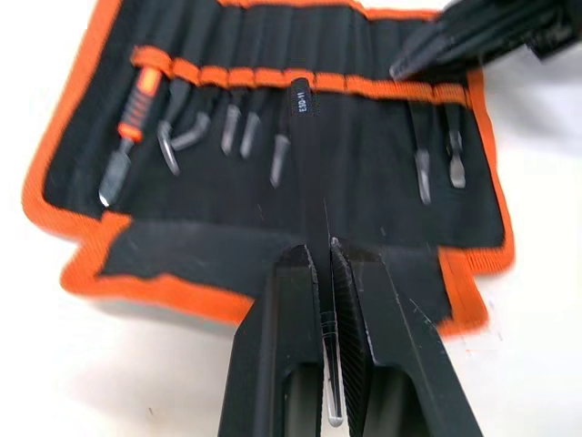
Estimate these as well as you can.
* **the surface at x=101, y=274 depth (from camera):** 13.8 cm
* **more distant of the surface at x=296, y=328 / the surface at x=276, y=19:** the surface at x=276, y=19
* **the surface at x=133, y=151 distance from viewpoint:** 16.9 cm
